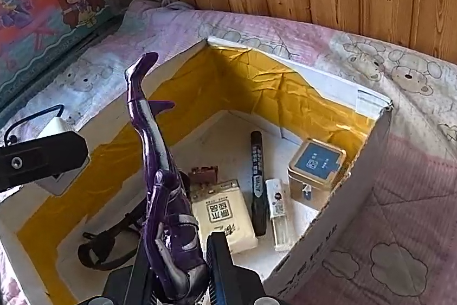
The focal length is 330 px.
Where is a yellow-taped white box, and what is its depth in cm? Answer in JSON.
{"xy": [228, 91], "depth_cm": 40.9}
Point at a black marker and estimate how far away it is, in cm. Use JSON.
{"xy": [258, 195], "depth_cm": 33.5}
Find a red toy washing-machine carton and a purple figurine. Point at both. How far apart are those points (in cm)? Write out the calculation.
Red toy washing-machine carton: pixel (17, 16), depth ≈ 63.6 cm
Purple figurine: pixel (171, 236), depth ≈ 10.4 cm
Difference in the image plane ≈ 49.4 cm
Depth difference = 63.6 − 10.4 = 53.2 cm
Distance = √(difference in the image plane² + depth difference²) = √(49.4² + 53.2²) = 72.6 cm
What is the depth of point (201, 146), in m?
0.420
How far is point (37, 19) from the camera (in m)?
0.671
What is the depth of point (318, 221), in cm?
18.4
